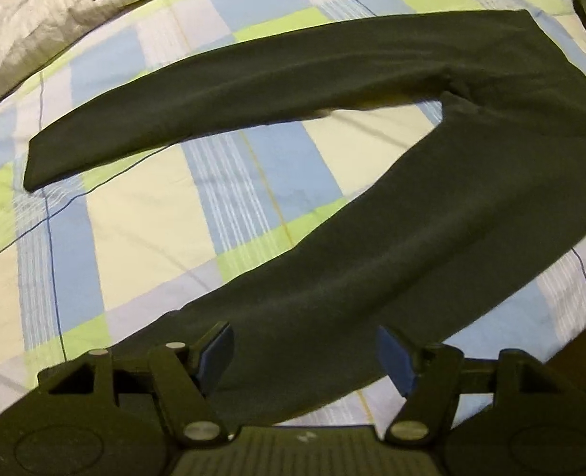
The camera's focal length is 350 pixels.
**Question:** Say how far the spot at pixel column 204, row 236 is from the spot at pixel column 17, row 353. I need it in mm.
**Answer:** 299 mm

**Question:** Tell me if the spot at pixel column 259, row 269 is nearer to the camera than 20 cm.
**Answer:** No

